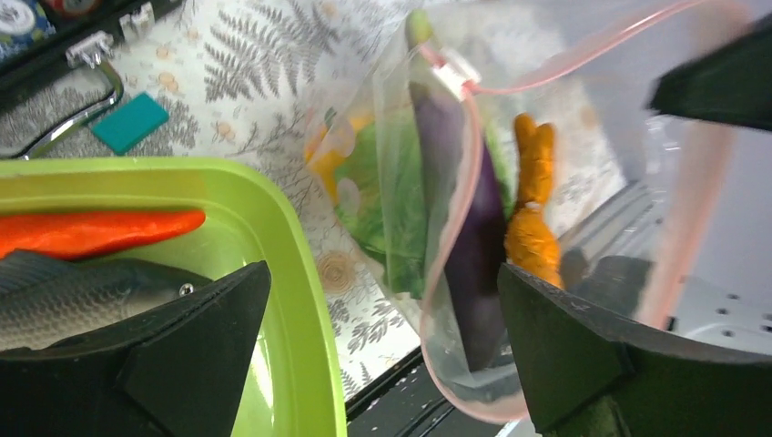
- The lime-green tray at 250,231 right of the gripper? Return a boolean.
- false
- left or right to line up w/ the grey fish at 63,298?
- For the grey fish at 63,298, it's left.
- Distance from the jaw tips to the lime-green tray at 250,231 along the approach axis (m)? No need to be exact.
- About 0.12 meters, forward only.
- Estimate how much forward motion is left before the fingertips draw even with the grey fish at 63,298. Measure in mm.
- Approx. 38 millimeters.
